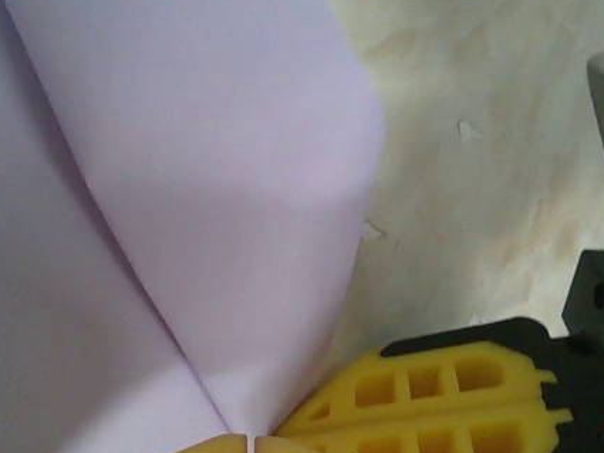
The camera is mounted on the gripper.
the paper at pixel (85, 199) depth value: 8.9 centimetres
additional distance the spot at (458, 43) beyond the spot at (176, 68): 6.9 centimetres
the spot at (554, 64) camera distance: 21.6 centimetres
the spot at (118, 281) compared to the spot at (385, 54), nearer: The spot at (118, 281)
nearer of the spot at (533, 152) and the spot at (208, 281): The spot at (208, 281)
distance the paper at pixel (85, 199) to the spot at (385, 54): 8.4 centimetres
